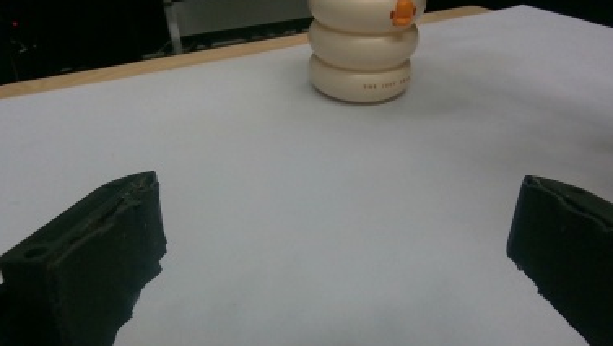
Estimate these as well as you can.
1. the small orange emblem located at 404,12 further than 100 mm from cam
yes
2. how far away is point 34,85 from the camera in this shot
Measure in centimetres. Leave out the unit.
41.4
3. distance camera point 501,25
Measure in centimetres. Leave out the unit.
52.6
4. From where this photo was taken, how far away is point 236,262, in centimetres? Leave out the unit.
19.6
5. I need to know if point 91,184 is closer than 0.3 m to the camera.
yes
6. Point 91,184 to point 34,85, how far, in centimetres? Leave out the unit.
26.6
